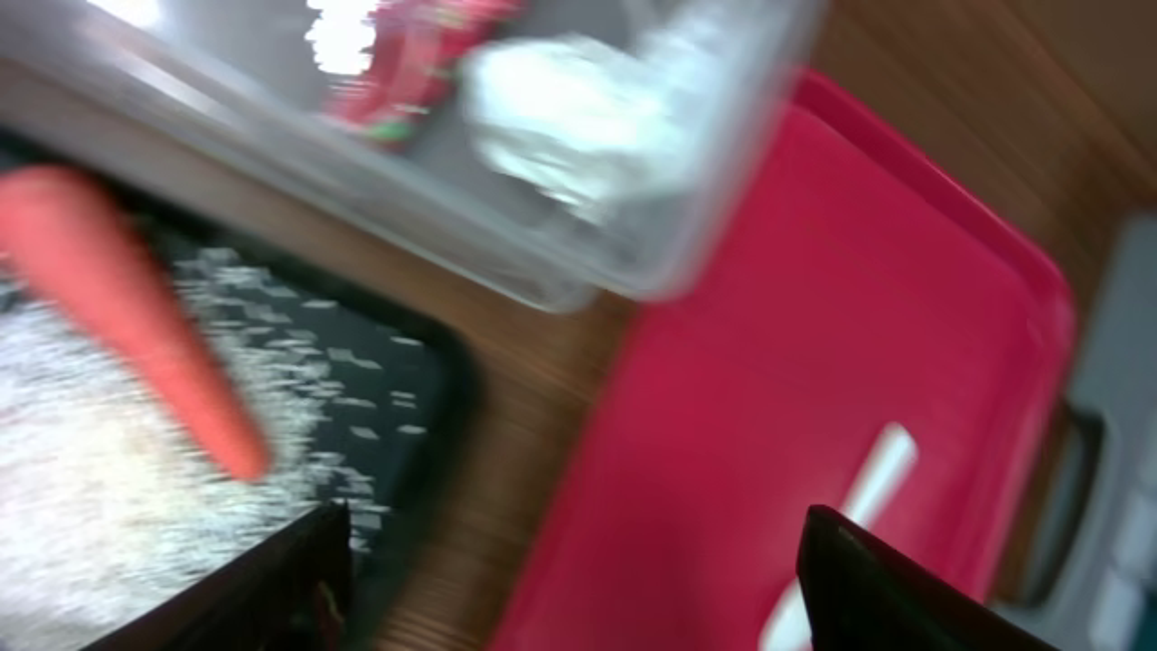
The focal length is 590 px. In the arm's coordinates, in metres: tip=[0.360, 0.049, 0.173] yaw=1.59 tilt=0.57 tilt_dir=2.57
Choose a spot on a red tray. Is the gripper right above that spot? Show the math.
Red tray: at (874, 315)
Where the gripper would land: (443, 402)
Gap right in the image: about 0.255 m
Gap up in the image: about 0.043 m
Image right, in the arm's axes = (cos(yaw), sin(yaw)) = (cos(1.59), sin(1.59)) = (-0.019, 1.000)
Image up, in the arm's axes = (-sin(yaw), cos(yaw)) = (-1.000, -0.019)
Move = gap right * image right + gap up * image up = 0.255 * (-0.019, 1.000) + 0.043 * (-1.000, -0.019) = (-0.048, 0.254) m
New position = tip + move = (0.360, 0.049) + (-0.048, 0.254) = (0.312, 0.303) m
Distance to move = sqrt((-0.048)^2 + 0.254^2) = 0.258 m
Lined up (within 0.02 m)? 0.258 >= 0.02, so no
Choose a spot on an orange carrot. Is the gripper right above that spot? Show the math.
Orange carrot: at (78, 255)
Where the gripper would land: (443, 402)
Gap right in the image: about -0.123 m
Gap up in the image: about 0.056 m
Image right, in the arm's axes = (cos(yaw), sin(yaw)) = (cos(1.59), sin(1.59)) = (-0.019, 1.000)
Image up, in the arm's axes = (-sin(yaw), cos(yaw)) = (-1.000, -0.019)
Move = gap right * image right + gap up * image up = -0.123 * (-0.019, 1.000) + 0.056 * (-1.000, -0.019) = (-0.054, -0.124) m
New position = tip + move = (0.360, 0.049) + (-0.054, -0.124) = (0.306, -0.075) m
Distance to move = sqrt((-0.054)^2 + (-0.124)^2) = 0.135 m
Lined up (within 0.02 m)? 0.135 >= 0.02, so no
